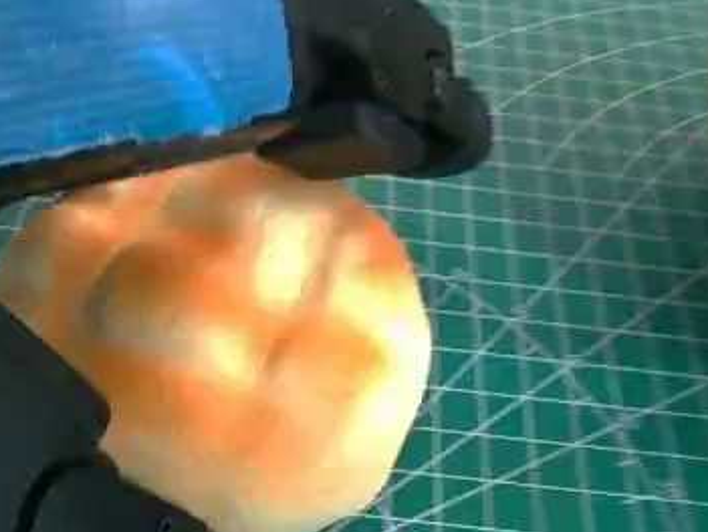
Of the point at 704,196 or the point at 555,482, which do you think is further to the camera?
the point at 704,196

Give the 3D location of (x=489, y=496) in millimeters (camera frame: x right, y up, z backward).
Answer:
(25, -44, -153)

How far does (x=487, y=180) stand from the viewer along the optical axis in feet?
0.673

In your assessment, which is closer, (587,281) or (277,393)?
(277,393)

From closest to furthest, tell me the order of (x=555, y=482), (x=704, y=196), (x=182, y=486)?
1. (x=182, y=486)
2. (x=555, y=482)
3. (x=704, y=196)

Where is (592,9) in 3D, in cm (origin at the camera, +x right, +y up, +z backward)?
(7.4, 8.1, -25.8)

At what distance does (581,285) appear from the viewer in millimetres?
188

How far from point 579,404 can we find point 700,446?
0.081 ft

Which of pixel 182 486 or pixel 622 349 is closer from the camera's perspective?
pixel 182 486

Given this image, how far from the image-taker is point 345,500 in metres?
0.116

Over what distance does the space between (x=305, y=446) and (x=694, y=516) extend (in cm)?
8.8

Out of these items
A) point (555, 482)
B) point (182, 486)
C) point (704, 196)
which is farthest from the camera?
point (704, 196)

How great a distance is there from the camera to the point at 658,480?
0.528 feet

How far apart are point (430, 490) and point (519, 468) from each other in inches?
0.74

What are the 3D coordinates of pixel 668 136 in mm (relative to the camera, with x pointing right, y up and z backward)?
(85, 35, -225)

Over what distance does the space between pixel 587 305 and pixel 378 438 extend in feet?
0.283

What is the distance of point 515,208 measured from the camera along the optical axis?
0.658 ft

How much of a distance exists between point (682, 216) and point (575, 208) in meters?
0.027

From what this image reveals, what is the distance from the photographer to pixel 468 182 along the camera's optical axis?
204mm

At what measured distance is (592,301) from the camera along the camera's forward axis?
18.6 centimetres

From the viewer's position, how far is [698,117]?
0.232 metres

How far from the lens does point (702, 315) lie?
188 millimetres
